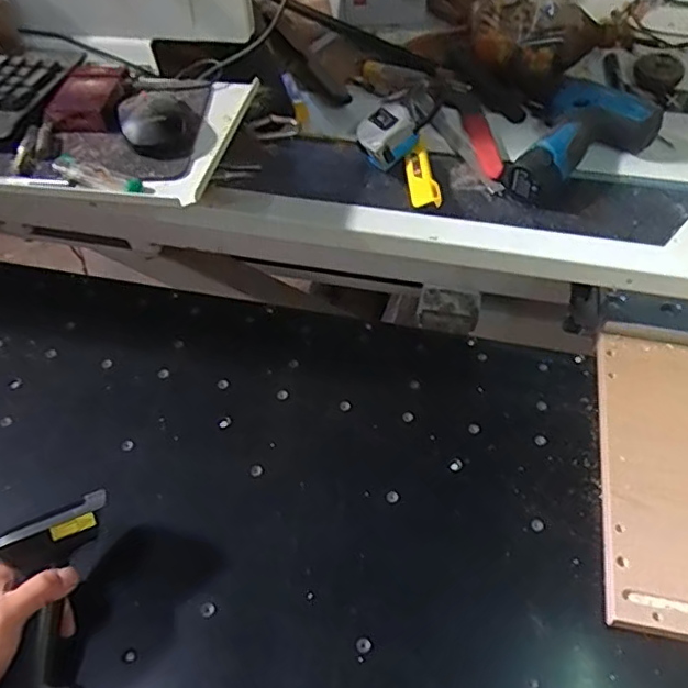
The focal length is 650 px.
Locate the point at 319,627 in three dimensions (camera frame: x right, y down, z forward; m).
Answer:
(-0.021, 0.245, 0.558)

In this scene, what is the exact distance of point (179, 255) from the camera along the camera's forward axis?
1.289 meters

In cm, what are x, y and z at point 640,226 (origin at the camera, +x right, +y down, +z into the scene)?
(31.5, -12.5, 68.4)

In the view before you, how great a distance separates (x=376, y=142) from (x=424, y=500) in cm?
38.9

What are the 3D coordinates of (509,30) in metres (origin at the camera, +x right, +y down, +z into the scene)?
(0.211, -0.401, 0.827)

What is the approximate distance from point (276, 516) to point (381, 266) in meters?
0.553

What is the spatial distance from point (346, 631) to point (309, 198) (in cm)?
45.8

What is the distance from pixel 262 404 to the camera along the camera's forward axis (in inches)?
28.15

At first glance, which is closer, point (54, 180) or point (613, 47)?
point (54, 180)

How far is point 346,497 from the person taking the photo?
63.2 cm

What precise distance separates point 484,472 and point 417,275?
1.591 ft

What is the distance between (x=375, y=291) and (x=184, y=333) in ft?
2.887

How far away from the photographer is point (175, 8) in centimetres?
76.0

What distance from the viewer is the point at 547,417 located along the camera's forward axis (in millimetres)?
692

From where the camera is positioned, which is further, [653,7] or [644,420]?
[653,7]

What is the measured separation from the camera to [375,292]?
63.90 inches

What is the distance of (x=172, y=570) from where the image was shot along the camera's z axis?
23.25 inches

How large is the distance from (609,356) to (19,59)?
29.18 inches

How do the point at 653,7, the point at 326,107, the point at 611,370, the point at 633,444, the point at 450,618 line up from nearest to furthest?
the point at 450,618, the point at 633,444, the point at 611,370, the point at 326,107, the point at 653,7

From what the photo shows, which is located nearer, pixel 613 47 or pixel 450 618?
pixel 450 618

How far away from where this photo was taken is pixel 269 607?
57.0 centimetres

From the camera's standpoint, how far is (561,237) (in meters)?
0.678

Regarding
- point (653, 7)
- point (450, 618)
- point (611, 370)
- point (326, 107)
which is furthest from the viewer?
point (653, 7)
